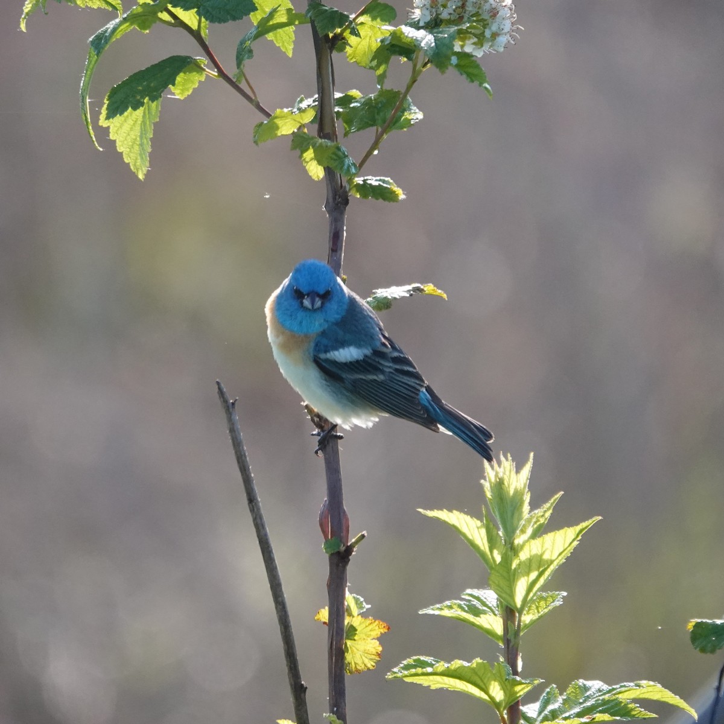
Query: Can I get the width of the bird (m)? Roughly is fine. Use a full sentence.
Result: The breadth of the bird is about 0.05 metres.
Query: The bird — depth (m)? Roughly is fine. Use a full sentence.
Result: The range from the camera to the bird is 0.55 metres.
